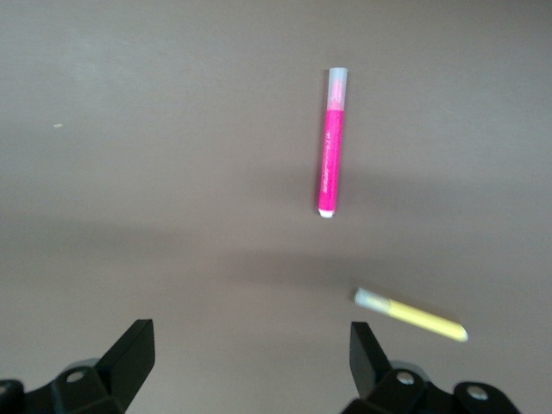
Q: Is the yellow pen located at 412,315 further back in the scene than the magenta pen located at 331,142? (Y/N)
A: Y
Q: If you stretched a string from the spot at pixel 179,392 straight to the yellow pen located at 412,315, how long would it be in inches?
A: 10.4
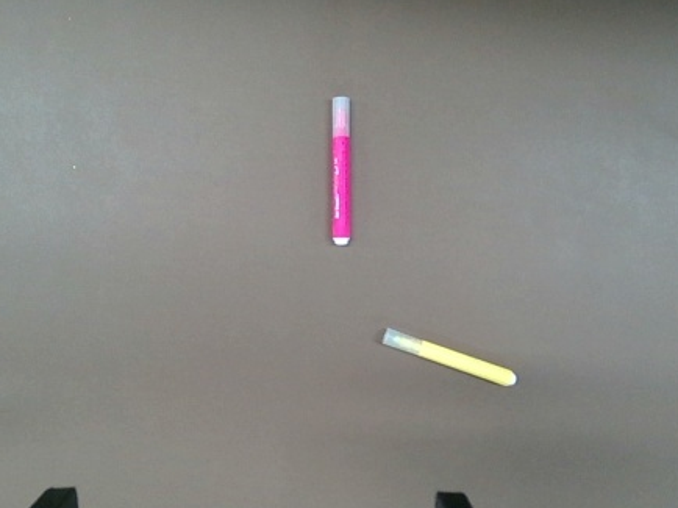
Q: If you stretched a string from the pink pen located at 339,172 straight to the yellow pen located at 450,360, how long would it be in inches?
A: 8.0
